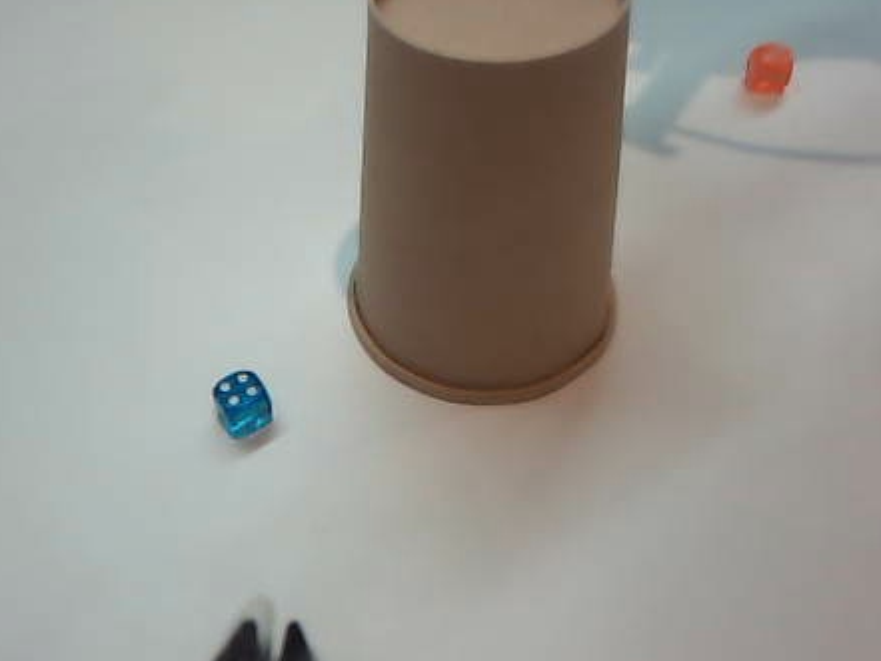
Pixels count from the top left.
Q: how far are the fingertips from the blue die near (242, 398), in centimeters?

12.7 centimeters

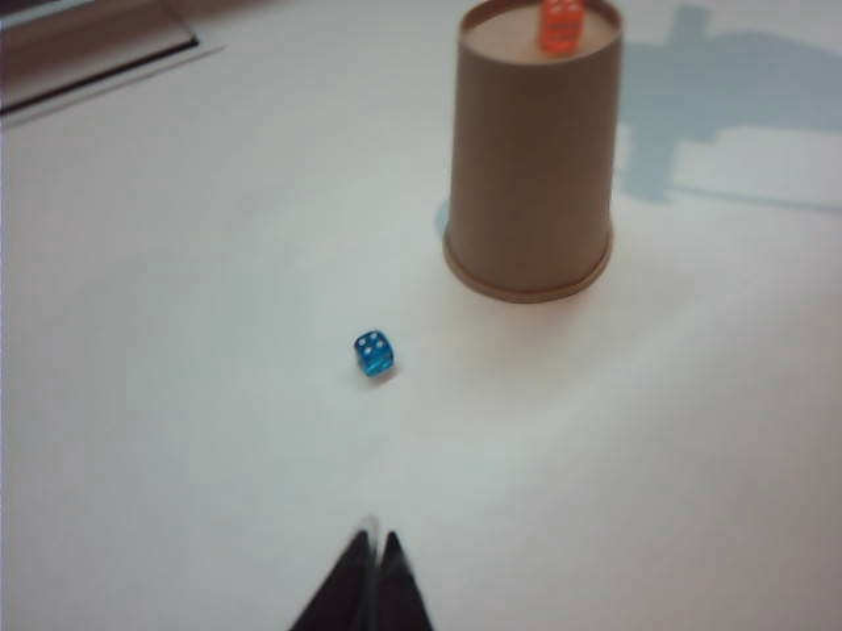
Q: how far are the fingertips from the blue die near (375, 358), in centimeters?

12.5 centimeters

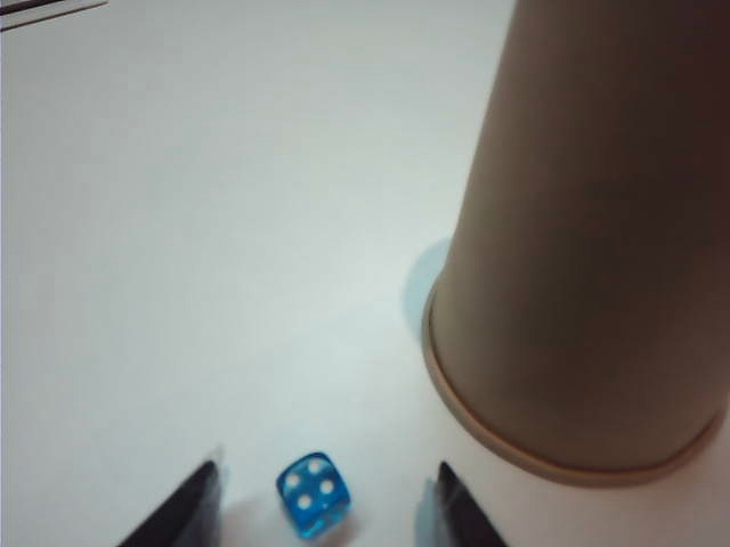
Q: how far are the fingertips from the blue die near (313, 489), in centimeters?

0.5 centimeters

